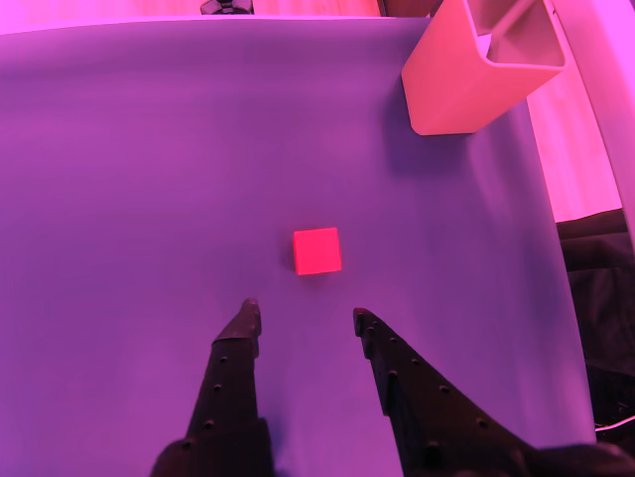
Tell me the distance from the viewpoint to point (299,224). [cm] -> 29.0
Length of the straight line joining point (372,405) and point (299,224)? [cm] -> 15.6
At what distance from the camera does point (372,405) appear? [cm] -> 27.5
